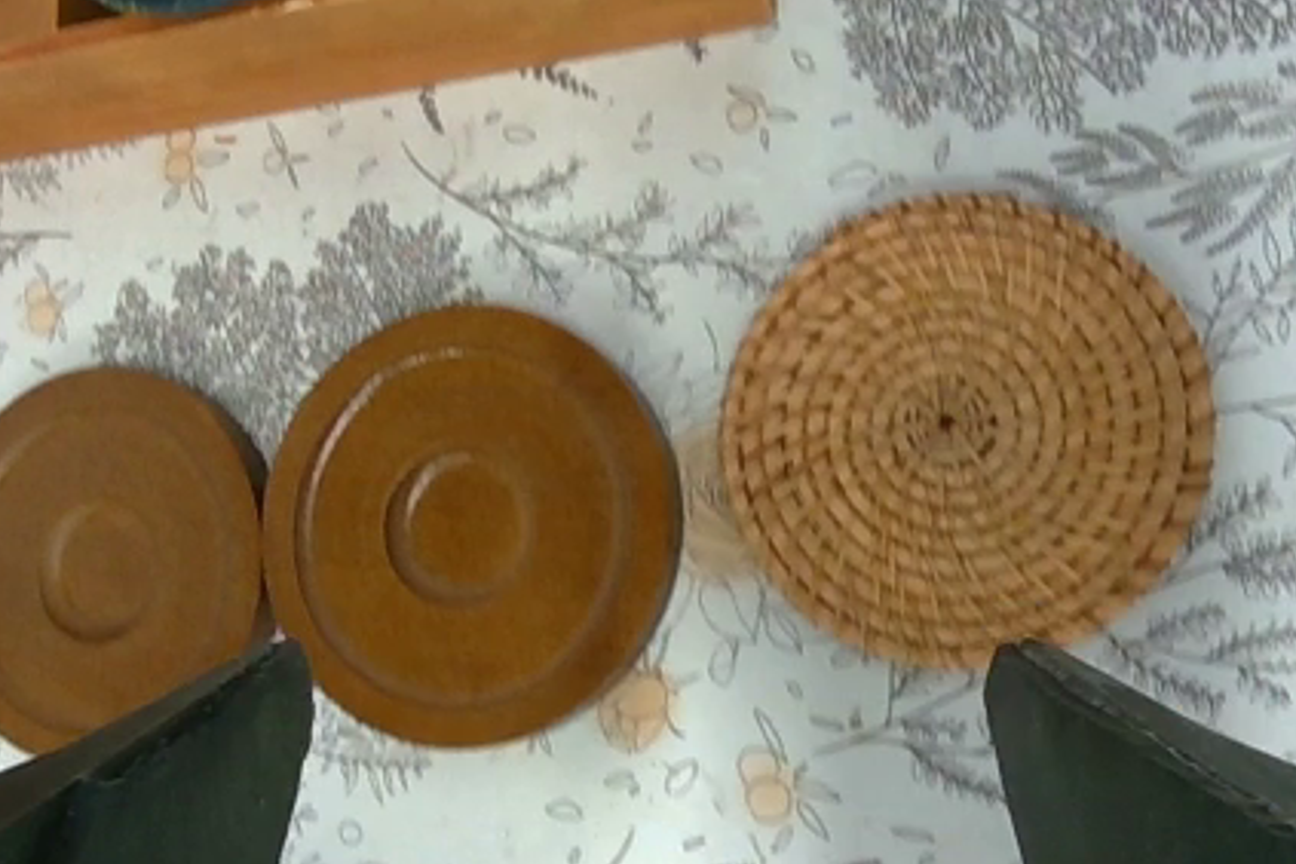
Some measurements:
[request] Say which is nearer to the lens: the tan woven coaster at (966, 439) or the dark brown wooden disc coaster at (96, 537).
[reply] tan woven coaster
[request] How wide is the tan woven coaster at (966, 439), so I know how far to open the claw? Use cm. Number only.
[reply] 10.5
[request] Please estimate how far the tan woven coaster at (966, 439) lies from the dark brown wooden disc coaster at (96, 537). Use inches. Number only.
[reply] 9.1
